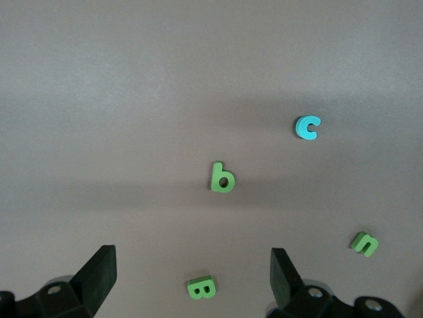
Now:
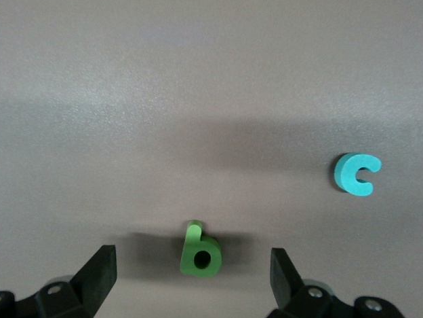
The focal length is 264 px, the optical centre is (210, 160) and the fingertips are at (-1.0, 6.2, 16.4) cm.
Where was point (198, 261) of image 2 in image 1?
[221, 183]
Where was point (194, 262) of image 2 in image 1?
[219, 184]
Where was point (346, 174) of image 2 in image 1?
[302, 128]
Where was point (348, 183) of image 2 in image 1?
[303, 133]
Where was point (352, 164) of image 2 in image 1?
[305, 122]
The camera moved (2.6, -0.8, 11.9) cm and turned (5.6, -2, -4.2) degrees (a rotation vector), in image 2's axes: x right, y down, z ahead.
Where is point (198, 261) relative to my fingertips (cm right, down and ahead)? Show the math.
Same point in image 1: (221, 183)
Lens distortion: small
Corrected for the turn = (221, 183) rotated by (-5.6, 2, 4.2) degrees = (228, 210)
Parallax in y = 210 - 261 = -51 px
Pixels from centre = 210 - 160 = 50 px
Depth = (focal length * move down - pixels from centre * move ahead) / parallax = (264 * (-0.8) - 50 * 11.9) / (-51) = (-211.2 - 595) / (-51) = -806.2 / (-51) = 15.8 cm
Right of the camera = (x - centre x) * depth / focal length = (198 - 210) * 15.8 / 264 = -0.7 cm
Down from the camera = (y - centre y) * depth / focal length = (261 - 160) * 15.8 / 264 = 6.0 cm
From the fingertips = (right, down, depth) - fingertips = (-0.7, 6.0, 15.8) - (-1.0, 6.2, 16.4) = (0.3, -0.2, -0.6) cm
Between the fingers? yes
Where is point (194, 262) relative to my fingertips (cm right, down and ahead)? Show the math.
Same point in image 1: (219, 184)
Lens distortion: small
Corrected for the turn = (219, 184) rotated by (-5.6, 2, 4.2) degrees = (226, 211)
Parallax in y = 211 - 262 = -51 px
Pixels from centre = 211 - 160 = 51 px
Depth = (focal length * move down - pixels from centre * move ahead) / parallax = (264 * (-0.8) - 51 * 11.9) / (-51) = (-211.2 - 606.9) / (-51) = -818.1 / (-51) = 16.0 cm
Right of the camera = (x - centre x) * depth / focal length = (194 - 210) * 16.0 / 264 = -1.0 cm
Down from the camera = (y - centre y) * depth / focal length = (262 - 160) * 16.0 / 264 = 6.2 cm
From the fingertips = (right, down, depth) - fingertips = (-1.0, 6.2, 16.0) - (-1.0, 6.2, 16.4) = (0.0, 0.0, -0.4) cm
Between the fingers? yes
